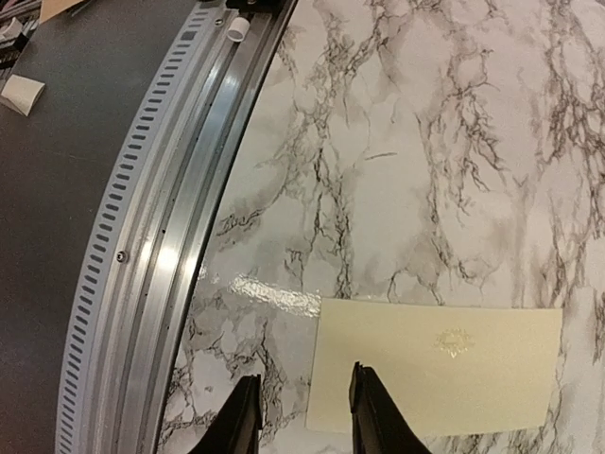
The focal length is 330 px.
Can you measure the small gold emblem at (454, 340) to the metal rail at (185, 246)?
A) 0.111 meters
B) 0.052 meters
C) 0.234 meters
C
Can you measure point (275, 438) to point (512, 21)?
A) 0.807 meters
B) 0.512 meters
B
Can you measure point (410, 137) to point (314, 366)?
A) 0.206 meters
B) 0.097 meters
A
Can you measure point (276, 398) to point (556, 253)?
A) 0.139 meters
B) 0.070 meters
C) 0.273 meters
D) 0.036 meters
C
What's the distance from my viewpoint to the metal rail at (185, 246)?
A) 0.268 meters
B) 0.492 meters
A
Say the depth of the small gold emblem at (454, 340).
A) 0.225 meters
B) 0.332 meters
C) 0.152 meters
A
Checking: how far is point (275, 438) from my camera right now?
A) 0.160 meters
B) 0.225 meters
B
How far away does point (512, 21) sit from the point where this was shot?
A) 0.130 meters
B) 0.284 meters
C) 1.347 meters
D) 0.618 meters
B
